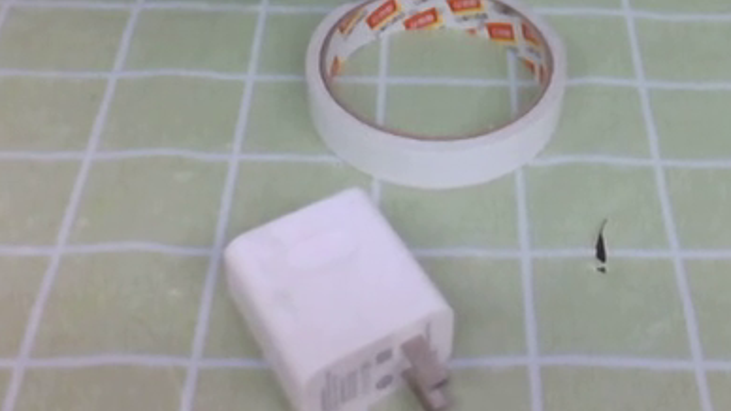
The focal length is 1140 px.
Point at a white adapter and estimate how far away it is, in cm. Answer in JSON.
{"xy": [349, 319], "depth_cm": 33.0}
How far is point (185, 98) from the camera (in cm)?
43.8
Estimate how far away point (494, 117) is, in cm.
44.2
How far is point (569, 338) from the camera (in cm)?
36.6
